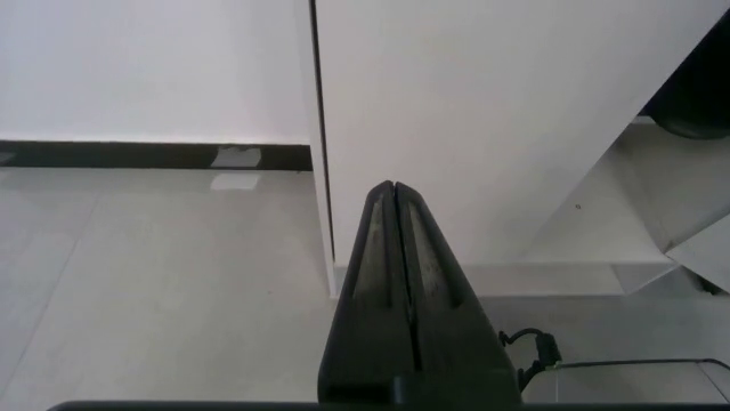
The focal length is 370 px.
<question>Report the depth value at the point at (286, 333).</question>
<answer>roughly 414 millimetres</answer>
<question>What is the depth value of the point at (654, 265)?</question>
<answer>roughly 410 millimetres</answer>
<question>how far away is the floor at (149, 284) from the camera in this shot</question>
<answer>roughly 431 millimetres</answer>
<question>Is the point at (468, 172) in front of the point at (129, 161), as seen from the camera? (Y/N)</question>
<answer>Y</answer>
